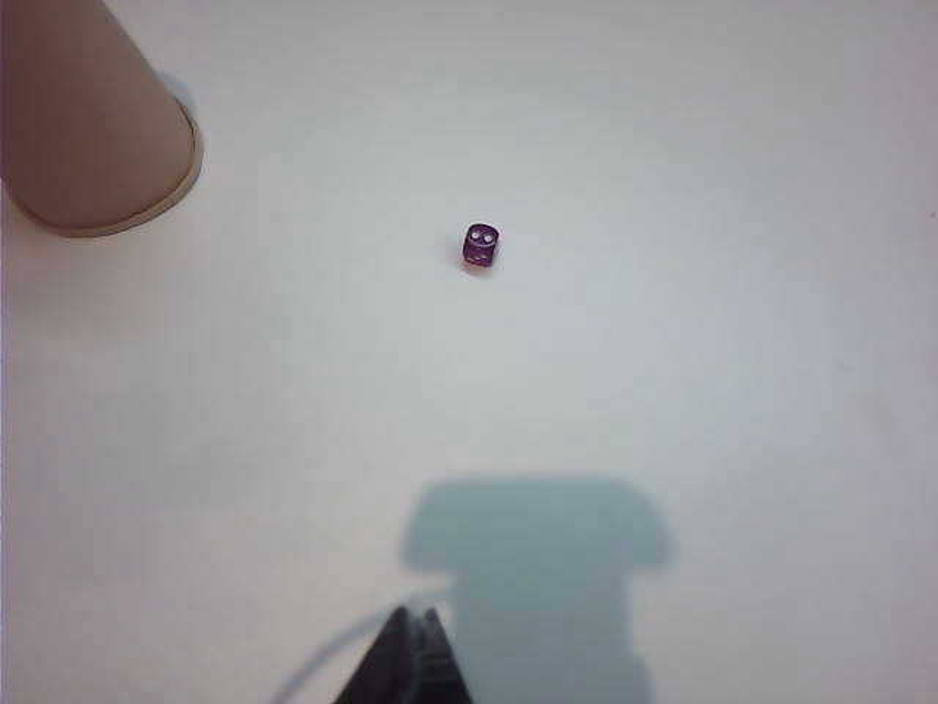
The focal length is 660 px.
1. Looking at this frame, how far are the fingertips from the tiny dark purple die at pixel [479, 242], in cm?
17.4 centimetres
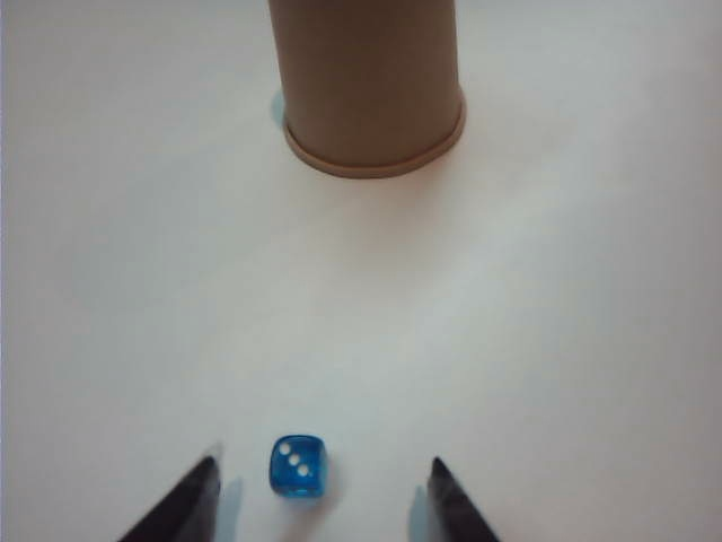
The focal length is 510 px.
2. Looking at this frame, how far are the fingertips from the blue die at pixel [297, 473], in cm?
2.3 centimetres
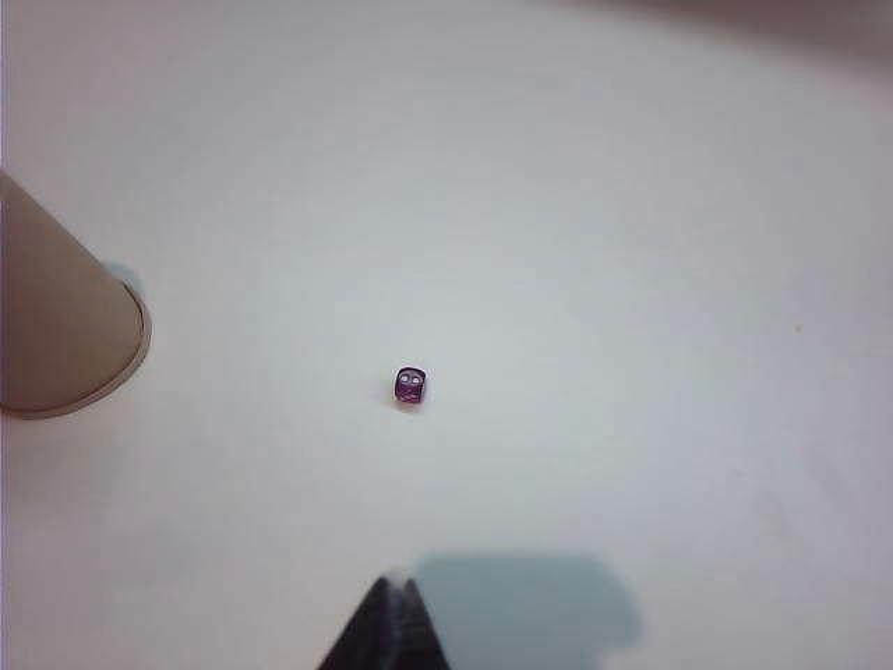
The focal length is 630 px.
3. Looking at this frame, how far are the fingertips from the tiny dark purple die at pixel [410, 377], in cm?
17.7 centimetres
